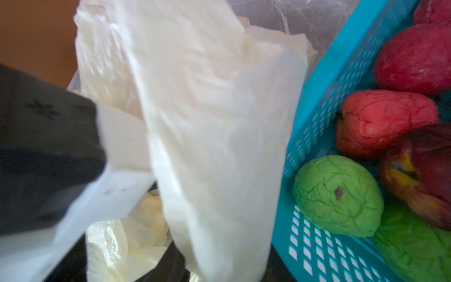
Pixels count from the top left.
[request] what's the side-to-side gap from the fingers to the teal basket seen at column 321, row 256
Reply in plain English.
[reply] The lateral move that lines the hand up with the teal basket seen at column 321, row 256 is 7.5cm to the right.
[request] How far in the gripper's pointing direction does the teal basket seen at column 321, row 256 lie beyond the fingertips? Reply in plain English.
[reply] Along the gripper's pointing direction, the teal basket seen at column 321, row 256 lies ahead of the fingertips by 0.7cm.
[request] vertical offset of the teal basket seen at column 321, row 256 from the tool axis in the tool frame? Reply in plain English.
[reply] The vertical component of the teal basket seen at column 321, row 256's offset from the gripper axis, in the wrist image, is 3.8cm down.
